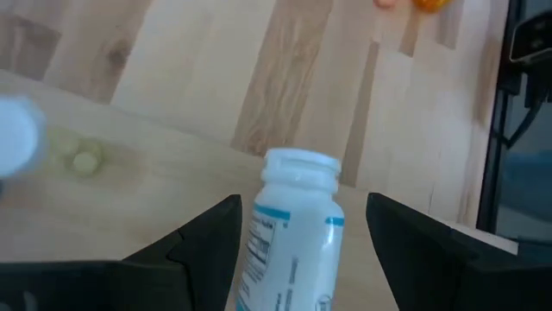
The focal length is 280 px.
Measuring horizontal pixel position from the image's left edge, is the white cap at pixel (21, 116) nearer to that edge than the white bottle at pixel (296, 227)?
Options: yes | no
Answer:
yes
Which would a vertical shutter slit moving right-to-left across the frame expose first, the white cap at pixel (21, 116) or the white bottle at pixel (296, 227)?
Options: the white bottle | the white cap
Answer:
the white bottle
